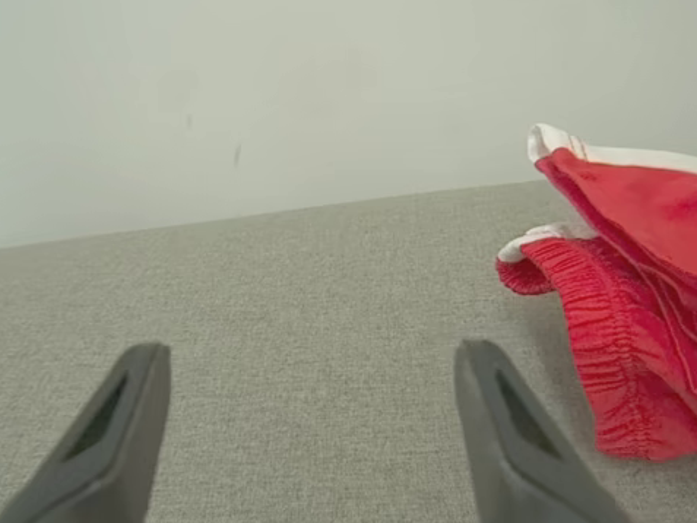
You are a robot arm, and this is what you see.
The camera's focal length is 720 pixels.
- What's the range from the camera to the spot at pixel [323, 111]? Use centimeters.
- around 57.8 cm
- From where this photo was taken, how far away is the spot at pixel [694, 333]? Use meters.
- around 0.210 m
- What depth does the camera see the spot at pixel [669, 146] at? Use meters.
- around 0.586 m
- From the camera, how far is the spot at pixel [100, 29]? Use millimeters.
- around 551 mm
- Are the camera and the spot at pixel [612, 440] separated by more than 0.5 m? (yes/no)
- no
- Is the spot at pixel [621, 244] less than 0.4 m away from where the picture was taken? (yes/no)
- yes
